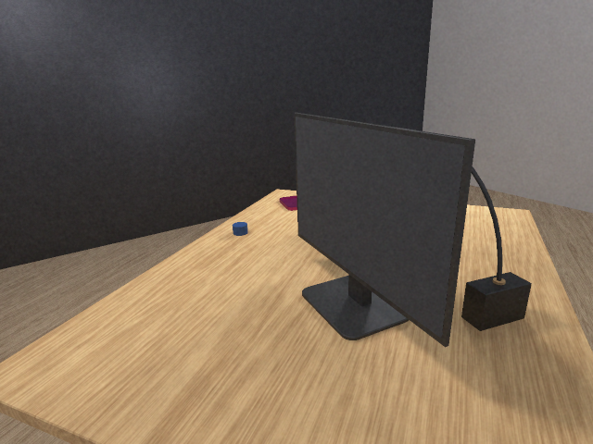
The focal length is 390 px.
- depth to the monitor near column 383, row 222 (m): 0.715
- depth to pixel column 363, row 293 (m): 0.849
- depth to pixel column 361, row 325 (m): 0.796
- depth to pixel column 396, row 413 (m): 0.601
